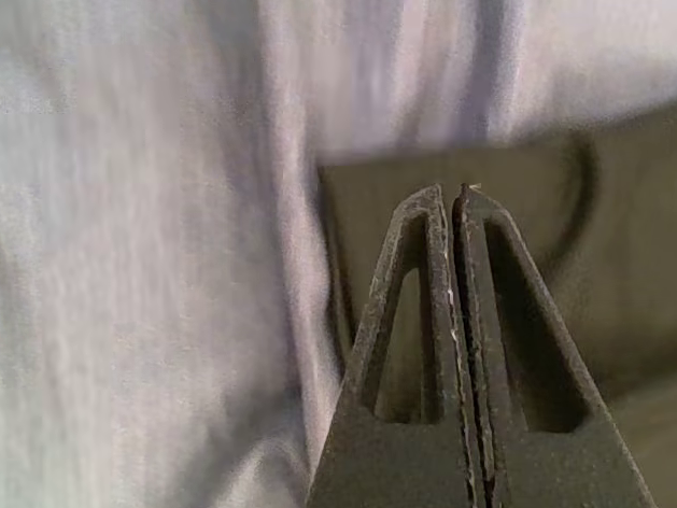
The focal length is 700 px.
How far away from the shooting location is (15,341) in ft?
0.64

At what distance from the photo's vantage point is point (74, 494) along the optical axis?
20.5 cm

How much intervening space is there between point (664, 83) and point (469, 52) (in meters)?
0.09

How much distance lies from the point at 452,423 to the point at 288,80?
134 millimetres

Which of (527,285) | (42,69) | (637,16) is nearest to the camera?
(527,285)

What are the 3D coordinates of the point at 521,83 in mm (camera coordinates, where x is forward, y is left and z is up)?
(220, -58, 55)

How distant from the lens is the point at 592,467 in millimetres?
76

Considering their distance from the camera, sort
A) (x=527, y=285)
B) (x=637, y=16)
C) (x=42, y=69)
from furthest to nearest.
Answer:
(x=637, y=16) → (x=42, y=69) → (x=527, y=285)

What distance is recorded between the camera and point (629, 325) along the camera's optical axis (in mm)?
243

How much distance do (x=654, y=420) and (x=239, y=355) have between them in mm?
152

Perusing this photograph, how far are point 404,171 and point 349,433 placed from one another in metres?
0.13

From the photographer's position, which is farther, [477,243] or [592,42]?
[592,42]

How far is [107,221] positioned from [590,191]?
0.15 meters

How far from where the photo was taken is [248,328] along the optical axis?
21.0 centimetres

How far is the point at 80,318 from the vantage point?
0.20m

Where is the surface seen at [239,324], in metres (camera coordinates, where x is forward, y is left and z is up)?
(0.209, 0.029, -0.021)

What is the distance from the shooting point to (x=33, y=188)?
0.622ft

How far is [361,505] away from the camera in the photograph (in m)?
0.07

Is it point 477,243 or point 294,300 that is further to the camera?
point 294,300

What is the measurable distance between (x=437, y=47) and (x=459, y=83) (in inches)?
0.52

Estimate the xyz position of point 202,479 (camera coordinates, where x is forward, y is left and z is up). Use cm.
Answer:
(21.1, 4.0, -6.6)

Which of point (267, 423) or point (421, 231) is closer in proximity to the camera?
point (421, 231)

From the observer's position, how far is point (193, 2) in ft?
0.64
